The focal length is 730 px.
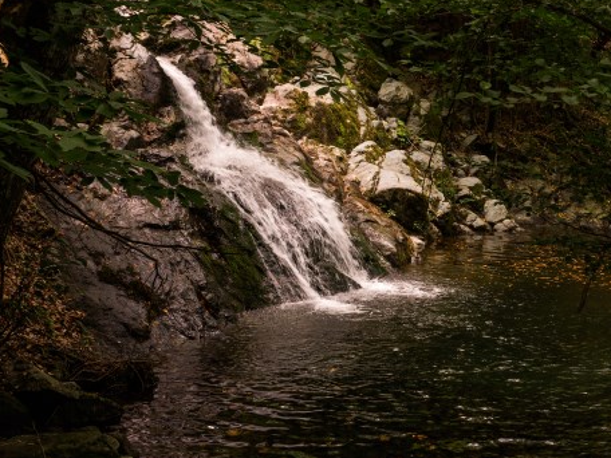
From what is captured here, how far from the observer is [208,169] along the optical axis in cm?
1653

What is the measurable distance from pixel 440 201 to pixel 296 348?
14144 mm

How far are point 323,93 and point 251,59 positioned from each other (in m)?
17.6

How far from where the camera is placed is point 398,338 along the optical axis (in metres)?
13.0

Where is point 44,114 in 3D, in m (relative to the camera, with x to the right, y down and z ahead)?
(-2.19, -0.98, 6.55)

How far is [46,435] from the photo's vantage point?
6.88m

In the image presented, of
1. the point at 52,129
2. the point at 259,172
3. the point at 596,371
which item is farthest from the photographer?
the point at 259,172

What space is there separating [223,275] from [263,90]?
31.5 feet

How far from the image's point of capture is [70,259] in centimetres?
1185

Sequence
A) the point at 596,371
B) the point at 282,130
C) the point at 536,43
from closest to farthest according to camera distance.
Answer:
the point at 536,43 < the point at 596,371 < the point at 282,130

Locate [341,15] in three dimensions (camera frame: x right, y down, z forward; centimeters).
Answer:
(25, -147, 502)

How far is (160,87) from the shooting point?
695 inches

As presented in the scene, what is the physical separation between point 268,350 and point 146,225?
3.51 m

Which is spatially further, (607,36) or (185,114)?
(185,114)

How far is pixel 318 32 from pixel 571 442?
6.54 m

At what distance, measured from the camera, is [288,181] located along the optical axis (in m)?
18.5

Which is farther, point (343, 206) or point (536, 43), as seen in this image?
point (343, 206)

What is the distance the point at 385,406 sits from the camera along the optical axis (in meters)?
9.85

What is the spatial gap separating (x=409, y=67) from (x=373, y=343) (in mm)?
8112

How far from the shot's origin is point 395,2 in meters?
4.81

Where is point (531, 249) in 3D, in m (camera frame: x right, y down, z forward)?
(7.10, 0.66, 22.29)

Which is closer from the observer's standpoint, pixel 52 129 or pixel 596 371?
pixel 52 129

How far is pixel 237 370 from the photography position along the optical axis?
11.0m
